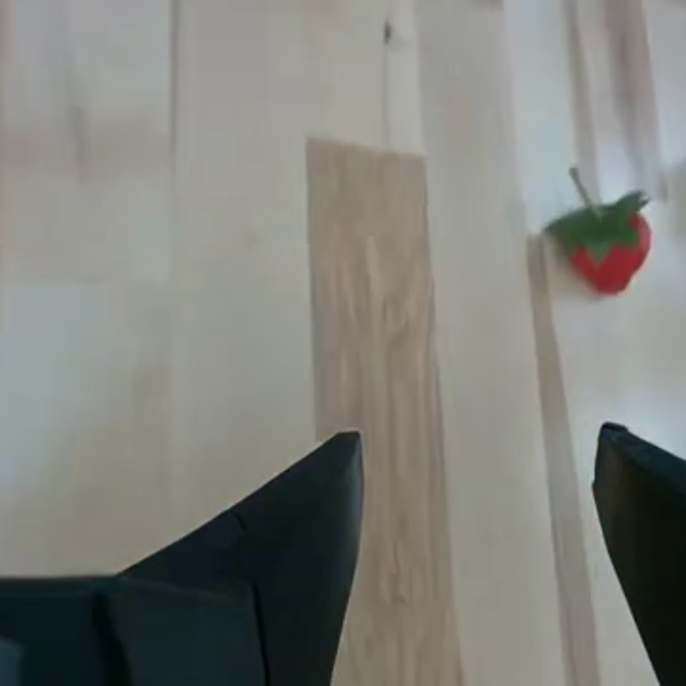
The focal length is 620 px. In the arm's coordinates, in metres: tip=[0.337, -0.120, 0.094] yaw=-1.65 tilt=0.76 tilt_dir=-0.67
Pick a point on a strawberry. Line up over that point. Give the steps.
Strawberry: pixel (606, 244)
Spot straight below the gripper: (307, 481)
Gap right in the picture ≈ 0.104 m
Gap up in the picture ≈ 0.089 m
Picture right, in the arm's axes = (cos(yaw), sin(yaw)) = (cos(-1.65), sin(-1.65)) = (-0.079, -0.997)
Picture up, in the arm's axes = (-sin(yaw), cos(yaw)) = (0.997, -0.079)
Move = gap right · picture right + gap up · picture up = 0.104 · (-0.079, -0.997) + 0.089 · (0.997, -0.079) = (0.081, -0.111) m
Target = tip + move = (0.337, -0.120) + (0.081, -0.111) = (0.418, -0.231) m
Distance to move = √(0.081² + (-0.111)²) = 0.137 m
Lined up before the move (within 0.02 m)? 0.137 ≥ 0.02, so no
